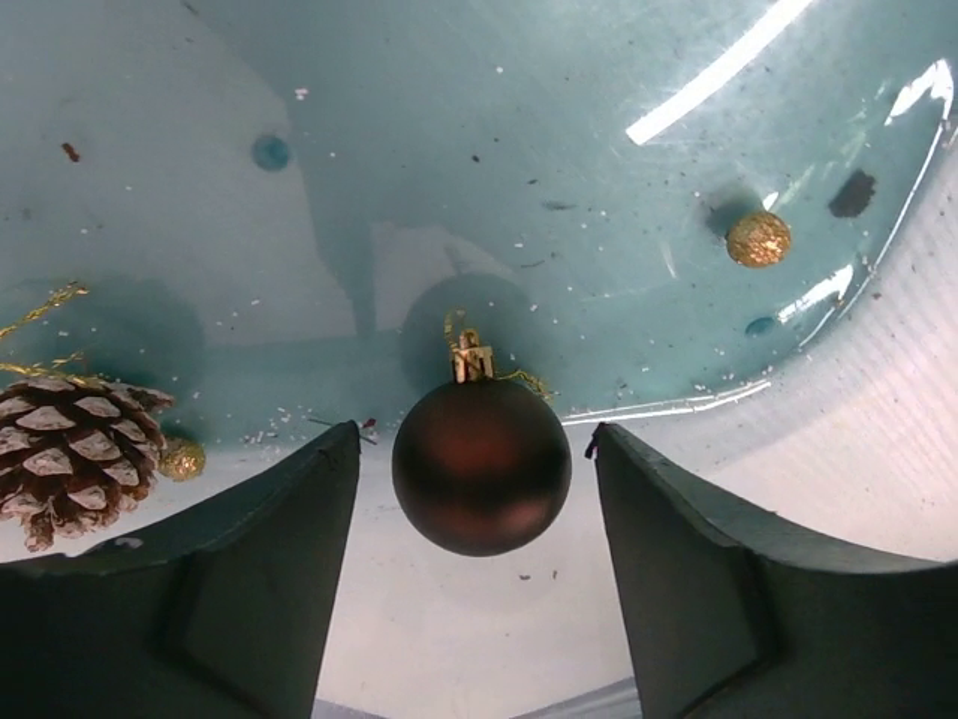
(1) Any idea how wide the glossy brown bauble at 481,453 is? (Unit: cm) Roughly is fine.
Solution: 4cm
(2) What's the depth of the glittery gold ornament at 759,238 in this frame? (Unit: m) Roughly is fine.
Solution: 0.13m
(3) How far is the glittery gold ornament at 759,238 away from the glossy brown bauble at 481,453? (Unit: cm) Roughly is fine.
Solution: 8cm
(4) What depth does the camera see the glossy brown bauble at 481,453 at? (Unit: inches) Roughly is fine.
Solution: 5in
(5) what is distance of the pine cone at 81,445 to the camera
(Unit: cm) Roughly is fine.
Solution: 14cm
